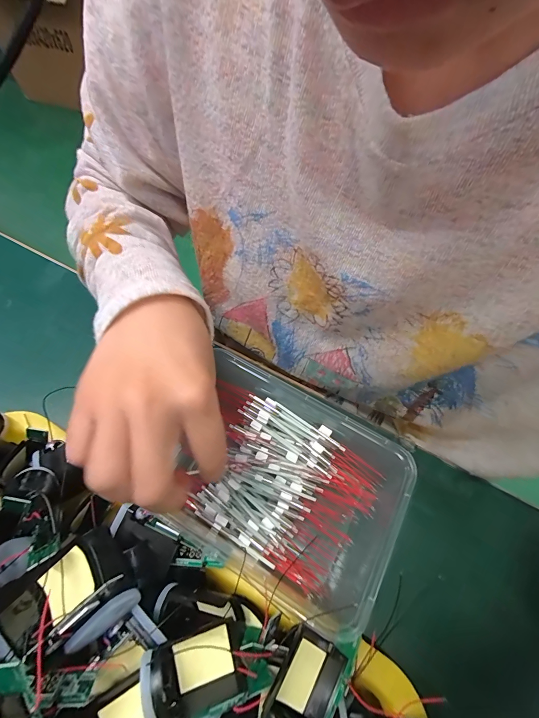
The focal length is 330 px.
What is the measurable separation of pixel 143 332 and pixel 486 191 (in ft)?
0.579

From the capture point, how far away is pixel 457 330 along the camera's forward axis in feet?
0.633

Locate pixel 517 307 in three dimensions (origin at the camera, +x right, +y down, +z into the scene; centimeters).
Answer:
(12.5, -2.6, 16.7)

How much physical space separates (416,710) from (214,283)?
29.0 cm

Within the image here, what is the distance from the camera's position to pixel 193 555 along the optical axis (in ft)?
0.628

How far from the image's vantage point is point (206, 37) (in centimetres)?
17.2

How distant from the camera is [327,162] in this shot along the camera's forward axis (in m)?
0.175

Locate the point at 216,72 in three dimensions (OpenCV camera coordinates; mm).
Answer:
(-28, -153, 176)

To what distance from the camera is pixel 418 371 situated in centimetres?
21.9

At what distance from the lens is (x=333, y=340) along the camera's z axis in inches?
9.71

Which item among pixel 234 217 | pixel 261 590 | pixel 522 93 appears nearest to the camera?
pixel 522 93

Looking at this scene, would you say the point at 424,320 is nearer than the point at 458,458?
Yes

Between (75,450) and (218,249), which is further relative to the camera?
(218,249)

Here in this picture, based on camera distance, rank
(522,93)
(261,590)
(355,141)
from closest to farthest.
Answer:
(522,93)
(355,141)
(261,590)

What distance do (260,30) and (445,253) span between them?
14.2cm

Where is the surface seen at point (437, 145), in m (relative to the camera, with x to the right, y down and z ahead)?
(0.069, -0.088, 0.136)

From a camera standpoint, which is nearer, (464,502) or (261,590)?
(261,590)

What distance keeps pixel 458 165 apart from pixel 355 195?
5.0 cm

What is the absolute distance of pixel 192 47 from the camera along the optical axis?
0.178 metres

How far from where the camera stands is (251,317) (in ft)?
0.903

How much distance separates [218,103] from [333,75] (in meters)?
0.068

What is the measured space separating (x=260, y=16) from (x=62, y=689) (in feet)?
1.031

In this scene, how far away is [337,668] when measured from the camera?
6.27 inches
